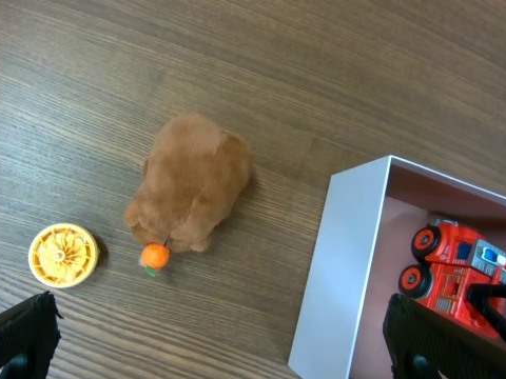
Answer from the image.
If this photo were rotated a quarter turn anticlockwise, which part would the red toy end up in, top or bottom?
top
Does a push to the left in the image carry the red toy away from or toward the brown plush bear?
toward
